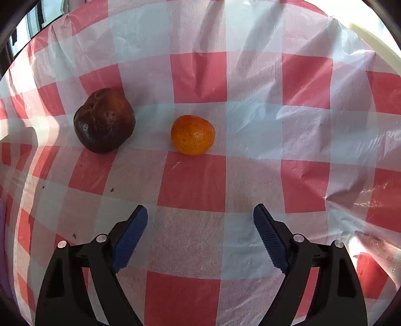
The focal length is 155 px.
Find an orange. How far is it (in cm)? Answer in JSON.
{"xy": [192, 135], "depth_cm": 12.3}
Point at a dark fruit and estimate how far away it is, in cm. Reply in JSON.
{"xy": [104, 121], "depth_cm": 11.3}
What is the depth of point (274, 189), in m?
0.13
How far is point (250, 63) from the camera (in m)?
0.11
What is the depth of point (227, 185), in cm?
12.9
